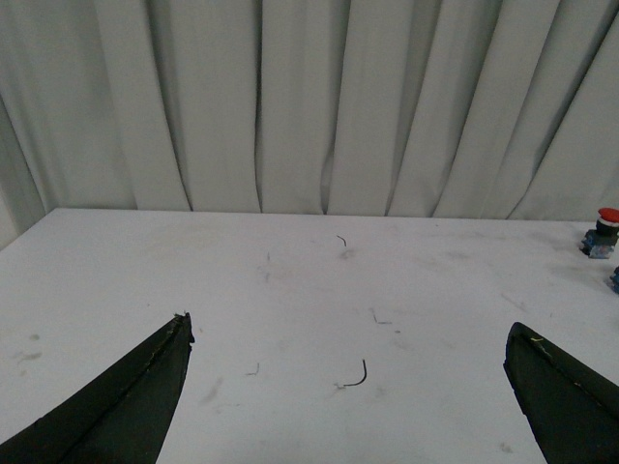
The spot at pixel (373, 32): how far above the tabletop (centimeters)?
It's 30.0 cm up.
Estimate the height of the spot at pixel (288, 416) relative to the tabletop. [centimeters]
It's 0.0 cm up.
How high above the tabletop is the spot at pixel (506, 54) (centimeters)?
Its height is 28.1 cm.
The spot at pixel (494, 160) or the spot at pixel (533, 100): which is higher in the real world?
It's the spot at pixel (533, 100).
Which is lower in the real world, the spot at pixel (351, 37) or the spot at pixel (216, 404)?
It's the spot at pixel (216, 404).
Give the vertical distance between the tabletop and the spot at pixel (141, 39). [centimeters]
It's 28.2 cm up.
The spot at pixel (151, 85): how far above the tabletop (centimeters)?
It's 22.3 cm up.
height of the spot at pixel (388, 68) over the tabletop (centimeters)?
It's 25.7 cm up.
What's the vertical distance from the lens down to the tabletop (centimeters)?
It's 32.5 cm up.
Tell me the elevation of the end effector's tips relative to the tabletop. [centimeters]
The drop is 25.5 cm.
